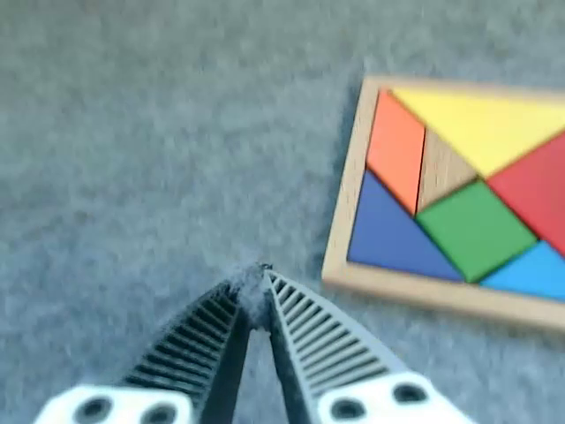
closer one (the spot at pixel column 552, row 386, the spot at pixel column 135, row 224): the spot at pixel column 552, row 386
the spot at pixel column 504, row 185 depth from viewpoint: 175 millimeters
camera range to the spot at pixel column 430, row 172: 184 millimeters
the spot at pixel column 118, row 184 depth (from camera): 213 millimeters
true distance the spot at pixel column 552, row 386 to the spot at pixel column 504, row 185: 81 millimeters
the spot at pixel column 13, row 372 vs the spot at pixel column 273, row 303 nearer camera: the spot at pixel column 273, row 303
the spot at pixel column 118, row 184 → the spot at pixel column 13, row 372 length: 98 millimeters
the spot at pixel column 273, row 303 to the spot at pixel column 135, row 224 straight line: 115 millimeters
